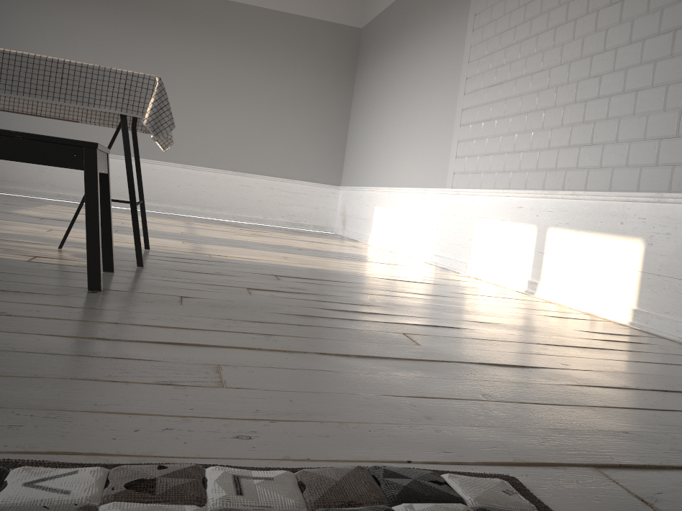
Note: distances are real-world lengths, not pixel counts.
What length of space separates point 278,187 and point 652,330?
18.6 ft

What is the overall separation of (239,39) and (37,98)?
548cm

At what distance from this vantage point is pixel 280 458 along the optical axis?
3.01ft

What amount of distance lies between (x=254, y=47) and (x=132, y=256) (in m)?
5.27

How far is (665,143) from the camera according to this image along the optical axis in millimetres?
2707

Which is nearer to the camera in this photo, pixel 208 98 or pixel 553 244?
pixel 553 244

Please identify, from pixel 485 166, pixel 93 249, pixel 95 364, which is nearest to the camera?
pixel 95 364

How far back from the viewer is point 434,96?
534 centimetres

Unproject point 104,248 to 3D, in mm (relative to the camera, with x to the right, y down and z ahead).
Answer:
(-875, -28, 2368)

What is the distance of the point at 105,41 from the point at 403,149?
12.4 ft

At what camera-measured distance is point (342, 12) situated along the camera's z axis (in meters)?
7.80

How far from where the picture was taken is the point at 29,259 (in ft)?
8.11

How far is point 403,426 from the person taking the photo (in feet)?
3.65

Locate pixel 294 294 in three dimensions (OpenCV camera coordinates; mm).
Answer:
(-179, 149, 2481)

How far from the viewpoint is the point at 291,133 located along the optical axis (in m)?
7.81

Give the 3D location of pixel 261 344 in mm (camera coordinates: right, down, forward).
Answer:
(-194, 217, 1576)

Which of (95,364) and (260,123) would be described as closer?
(95,364)

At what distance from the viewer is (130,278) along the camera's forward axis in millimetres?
2320

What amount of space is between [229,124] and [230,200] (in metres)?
0.91

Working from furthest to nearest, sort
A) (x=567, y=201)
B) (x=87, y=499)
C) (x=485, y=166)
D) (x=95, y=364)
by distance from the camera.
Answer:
(x=485, y=166), (x=567, y=201), (x=95, y=364), (x=87, y=499)

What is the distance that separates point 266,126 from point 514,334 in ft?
19.8

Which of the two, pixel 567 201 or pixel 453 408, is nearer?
pixel 453 408

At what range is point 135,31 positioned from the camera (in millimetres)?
7229
